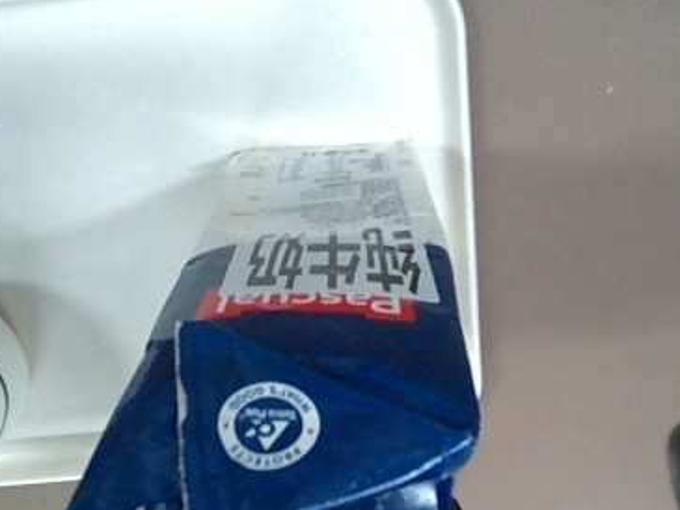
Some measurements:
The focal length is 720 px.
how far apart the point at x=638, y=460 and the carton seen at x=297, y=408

About 285mm.

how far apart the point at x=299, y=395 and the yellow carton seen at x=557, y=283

Not visible.

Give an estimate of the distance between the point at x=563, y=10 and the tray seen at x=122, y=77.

About 172mm.

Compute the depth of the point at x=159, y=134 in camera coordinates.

About 289mm.

